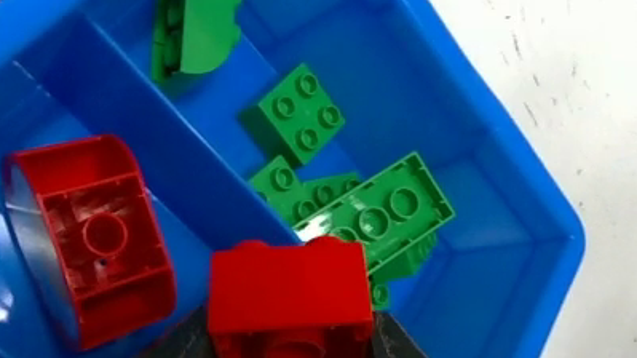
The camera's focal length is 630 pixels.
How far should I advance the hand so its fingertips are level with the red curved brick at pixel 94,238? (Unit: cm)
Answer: around 3.8 centimeters
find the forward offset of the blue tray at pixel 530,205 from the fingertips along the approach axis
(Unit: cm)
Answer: around 9.6 centimeters
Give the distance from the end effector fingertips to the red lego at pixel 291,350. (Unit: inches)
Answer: around 0.7 inches
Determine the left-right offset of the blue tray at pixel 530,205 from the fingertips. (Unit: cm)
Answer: 9.1 centimeters to the right
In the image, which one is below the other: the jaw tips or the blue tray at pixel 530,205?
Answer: the jaw tips
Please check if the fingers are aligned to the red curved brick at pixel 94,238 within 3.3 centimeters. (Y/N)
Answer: N
